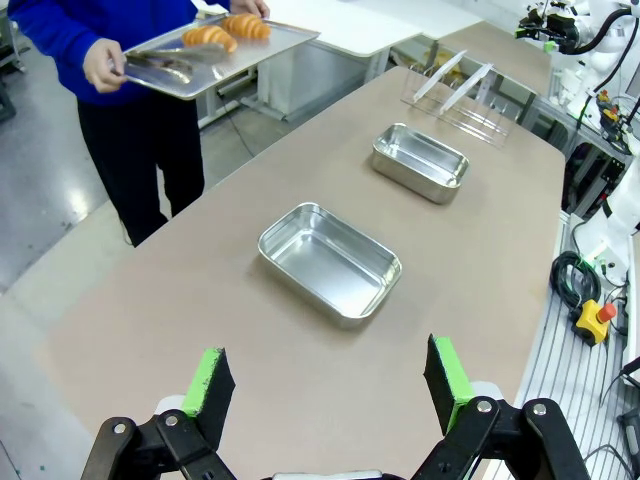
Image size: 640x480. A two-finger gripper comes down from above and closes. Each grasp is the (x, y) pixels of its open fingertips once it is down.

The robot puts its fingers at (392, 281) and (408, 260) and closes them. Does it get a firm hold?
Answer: No

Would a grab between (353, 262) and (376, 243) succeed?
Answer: Yes

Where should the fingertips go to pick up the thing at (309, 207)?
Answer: [[268, 293], [308, 277]]

